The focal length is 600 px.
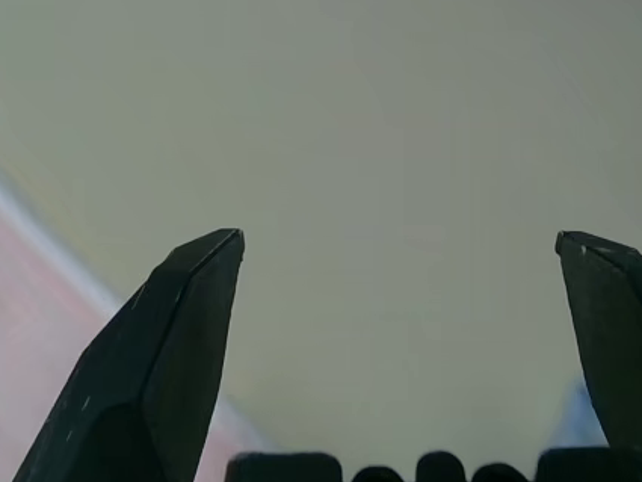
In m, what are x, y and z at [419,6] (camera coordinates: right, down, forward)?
(0.074, -0.176, 0.436)

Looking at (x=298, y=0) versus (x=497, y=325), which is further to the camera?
(x=298, y=0)

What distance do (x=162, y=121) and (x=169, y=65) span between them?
44mm

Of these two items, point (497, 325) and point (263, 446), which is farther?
point (497, 325)

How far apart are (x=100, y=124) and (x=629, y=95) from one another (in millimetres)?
397

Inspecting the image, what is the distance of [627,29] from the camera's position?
527 millimetres

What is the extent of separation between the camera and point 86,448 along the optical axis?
0.074m

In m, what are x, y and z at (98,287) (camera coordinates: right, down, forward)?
(-0.083, 0.017, 0.226)

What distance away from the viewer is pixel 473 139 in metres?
0.362

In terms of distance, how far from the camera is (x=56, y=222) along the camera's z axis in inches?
9.30

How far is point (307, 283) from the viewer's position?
25.9 cm

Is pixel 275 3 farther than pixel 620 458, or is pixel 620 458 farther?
pixel 275 3

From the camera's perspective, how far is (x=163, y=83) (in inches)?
11.89

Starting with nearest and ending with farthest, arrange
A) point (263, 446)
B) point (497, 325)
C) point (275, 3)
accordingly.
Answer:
1. point (263, 446)
2. point (497, 325)
3. point (275, 3)

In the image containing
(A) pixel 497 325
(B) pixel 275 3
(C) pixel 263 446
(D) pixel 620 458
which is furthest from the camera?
(B) pixel 275 3

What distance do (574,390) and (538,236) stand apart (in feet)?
0.296

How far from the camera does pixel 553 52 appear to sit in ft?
1.513

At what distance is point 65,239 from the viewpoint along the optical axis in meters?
0.233

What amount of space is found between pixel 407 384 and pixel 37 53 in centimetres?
23.3

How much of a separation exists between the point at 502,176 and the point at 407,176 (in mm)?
67

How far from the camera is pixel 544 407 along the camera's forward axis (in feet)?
0.854

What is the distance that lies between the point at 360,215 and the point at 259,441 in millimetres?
122

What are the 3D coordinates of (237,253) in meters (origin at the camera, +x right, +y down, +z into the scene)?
(-0.017, 0.002, 0.124)
